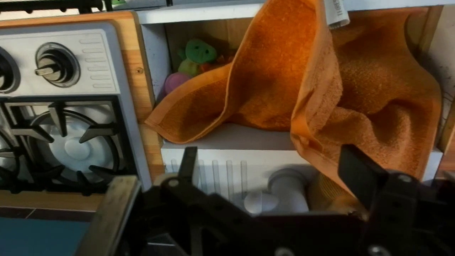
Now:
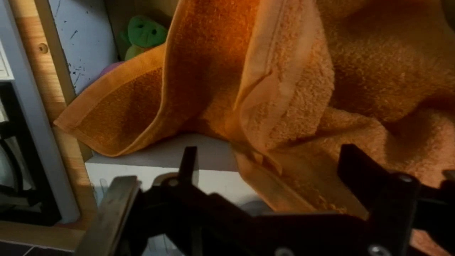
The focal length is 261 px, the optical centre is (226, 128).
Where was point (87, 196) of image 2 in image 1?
[159, 172]
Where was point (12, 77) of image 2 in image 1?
[119, 92]
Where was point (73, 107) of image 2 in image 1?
[157, 110]
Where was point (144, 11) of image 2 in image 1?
[196, 34]
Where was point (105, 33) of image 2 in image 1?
[165, 51]
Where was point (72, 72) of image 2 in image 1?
[153, 85]
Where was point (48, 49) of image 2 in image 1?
[143, 71]
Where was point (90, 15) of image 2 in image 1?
[158, 39]
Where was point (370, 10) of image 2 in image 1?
[360, 41]
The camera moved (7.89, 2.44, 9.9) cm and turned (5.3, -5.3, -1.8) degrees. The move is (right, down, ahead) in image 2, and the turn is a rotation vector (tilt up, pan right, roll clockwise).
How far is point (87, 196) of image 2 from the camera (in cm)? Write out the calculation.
Match in image 1: (159, 172)
Lens distortion: small
Without the rotation = (159, 172) rotated by (-5.3, 5.3, 1.8) degrees = (181, 194)
Shift in x = 181 - 87 = 94 px
Pixels from centre = 181 - 226 = -45 px
Depth = (focal length * move right - pixels from centre * move ahead) / shift = (261 * 7.89 - (-45) * 9.9) / 94 = (2059.29 - (-445.5)) / 94 = 2504.79 / 94 = 26.6 cm
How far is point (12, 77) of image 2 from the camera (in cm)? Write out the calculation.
Match in image 1: (119, 92)
Lens distortion: small
Without the rotation = (119, 92) rotated by (-5.3, 5.3, 1.8) degrees = (148, 114)
Shift in x = 148 - 12 = 136 px
Pixels from centre = 148 - 226 = -78 px
Depth = (focal length * move right - pixels from centre * move ahead) / shift = (261 * 7.89 - (-78) * 9.9) / 136 = (2059.29 - (-772.2)) / 136 = 2831.49 / 136 = 20.8 cm
